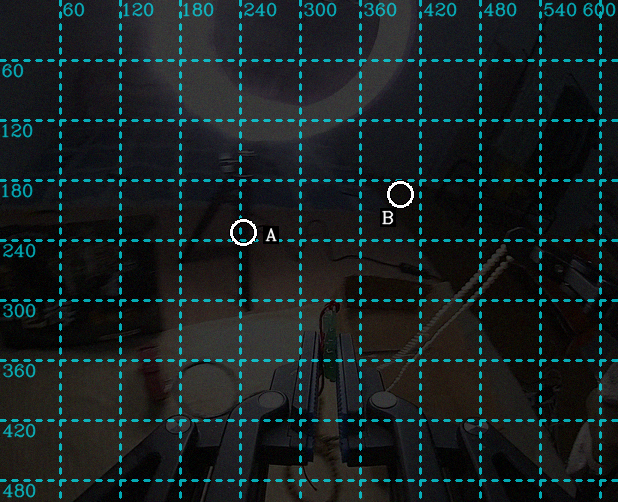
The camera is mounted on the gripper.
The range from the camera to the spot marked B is 183.8 centimetres.
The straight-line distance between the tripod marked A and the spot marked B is 165.9 centimetres.
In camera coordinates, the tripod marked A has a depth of 35.6 centimetres.
